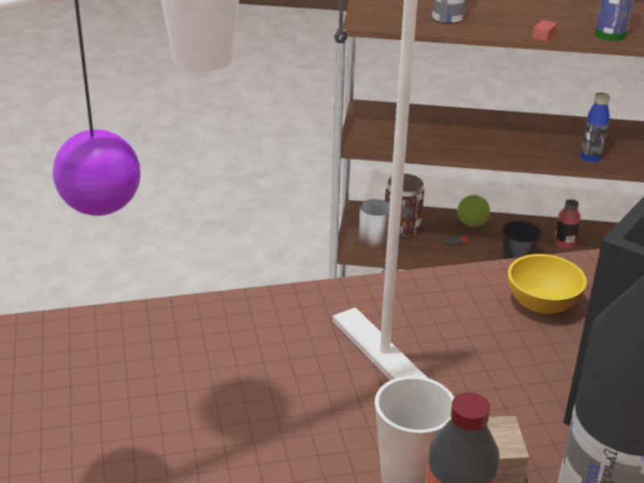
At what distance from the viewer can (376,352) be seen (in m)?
1.08

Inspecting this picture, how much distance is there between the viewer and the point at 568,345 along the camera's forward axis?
111.4cm

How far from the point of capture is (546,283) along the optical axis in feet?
3.92

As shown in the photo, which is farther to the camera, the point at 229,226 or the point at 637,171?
the point at 229,226

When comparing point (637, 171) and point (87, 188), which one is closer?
point (87, 188)

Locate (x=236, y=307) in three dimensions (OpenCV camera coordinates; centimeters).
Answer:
(-9.7, 7.5, 115.6)

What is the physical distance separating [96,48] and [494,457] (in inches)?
132.52

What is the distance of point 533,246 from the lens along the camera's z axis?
7.284 ft

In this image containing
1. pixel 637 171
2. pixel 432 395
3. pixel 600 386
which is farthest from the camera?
pixel 637 171

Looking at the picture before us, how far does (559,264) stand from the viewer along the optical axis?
1187 mm

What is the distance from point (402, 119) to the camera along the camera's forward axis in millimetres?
922

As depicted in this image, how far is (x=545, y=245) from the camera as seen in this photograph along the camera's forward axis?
7.659 ft

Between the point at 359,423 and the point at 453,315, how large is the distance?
208 mm

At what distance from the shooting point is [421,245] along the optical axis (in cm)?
232.3

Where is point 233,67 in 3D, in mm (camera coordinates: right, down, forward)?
(-330, -647, 3781)

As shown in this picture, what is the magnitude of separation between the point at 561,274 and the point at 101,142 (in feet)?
2.05

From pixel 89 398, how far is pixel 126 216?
76.14 inches
